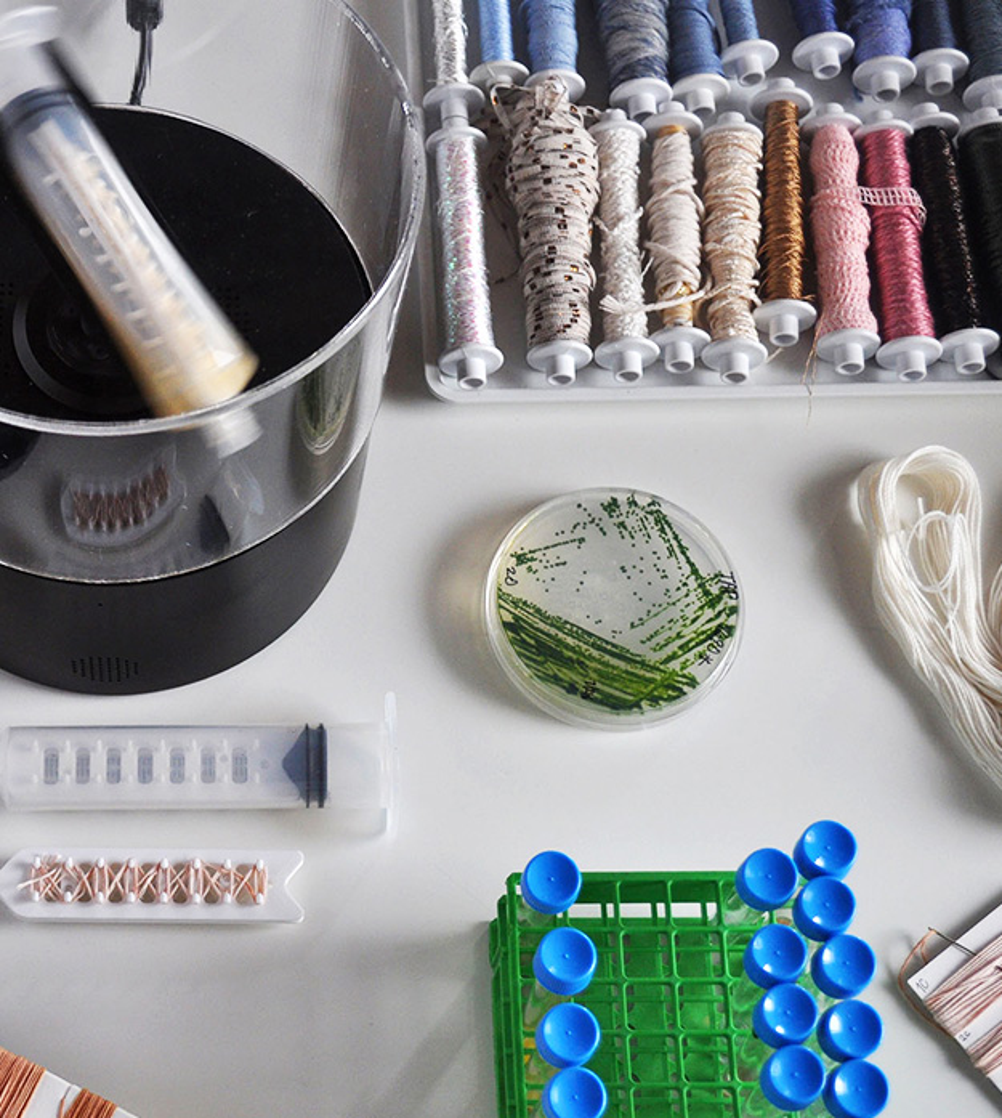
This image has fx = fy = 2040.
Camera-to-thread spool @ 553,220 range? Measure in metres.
0.735
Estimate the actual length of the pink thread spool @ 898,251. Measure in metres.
0.098
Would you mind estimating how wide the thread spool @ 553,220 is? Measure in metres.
0.027
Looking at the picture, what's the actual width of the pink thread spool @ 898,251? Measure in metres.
0.018
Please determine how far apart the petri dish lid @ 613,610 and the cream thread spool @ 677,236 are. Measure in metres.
0.141
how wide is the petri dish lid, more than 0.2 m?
No.
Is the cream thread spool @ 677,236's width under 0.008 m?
No.
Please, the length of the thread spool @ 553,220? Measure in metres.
0.109
